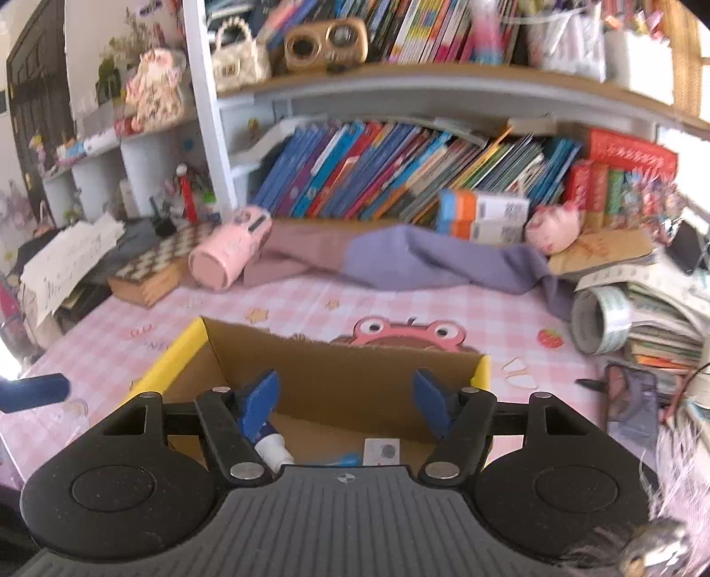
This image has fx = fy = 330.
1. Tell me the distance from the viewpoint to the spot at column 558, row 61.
289 mm.
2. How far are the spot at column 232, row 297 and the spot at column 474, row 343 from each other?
376 mm.
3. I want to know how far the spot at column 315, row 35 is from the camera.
407 mm.
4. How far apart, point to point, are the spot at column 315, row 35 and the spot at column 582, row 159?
497 mm.
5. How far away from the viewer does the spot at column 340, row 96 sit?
680 mm.
